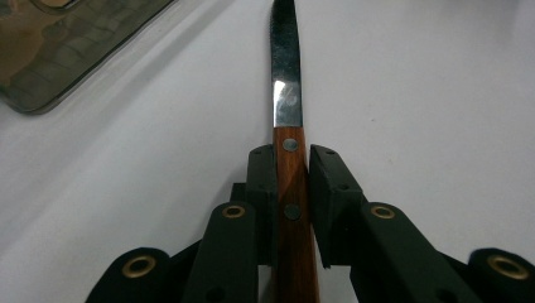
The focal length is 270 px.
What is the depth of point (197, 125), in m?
0.13
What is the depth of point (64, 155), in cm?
11.8
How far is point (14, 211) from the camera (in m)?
0.11
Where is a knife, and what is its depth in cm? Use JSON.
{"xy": [294, 274], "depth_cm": 7.7}
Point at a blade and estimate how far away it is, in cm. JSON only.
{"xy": [284, 63], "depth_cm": 12.8}
